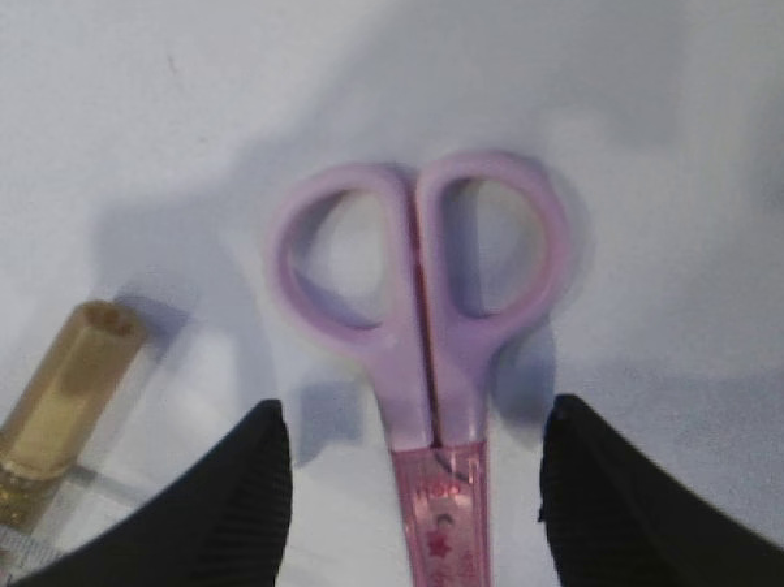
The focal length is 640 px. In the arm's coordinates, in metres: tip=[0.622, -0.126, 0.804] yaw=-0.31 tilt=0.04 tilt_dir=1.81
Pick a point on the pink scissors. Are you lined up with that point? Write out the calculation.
Pink scissors: pixel (436, 384)
Spot straight below the gripper: (413, 416)
Gap right in the picture ≈ 0.004 m
Gap up in the picture ≈ 0.006 m
Picture right, in the arm's axes = (cos(yaw), sin(yaw)) = (cos(-0.31), sin(-0.31)) = (0.952, -0.305)
Picture up, in the arm's axes = (-sin(yaw), cos(yaw)) = (0.305, 0.952)
Move = gap right × picture right + gap up × picture up = 0.004 × (0.952, -0.305) + 0.006 × (0.305, 0.952) = (0.006, 0.004) m
Target = tip + move = (0.622, -0.126) + (0.006, 0.004) = (0.628, -0.122) m
Length of the move = √(0.006² + 0.004²) = 0.007 m
Lined up (within 0.02 m)? 0.007 < 0.02, so yes
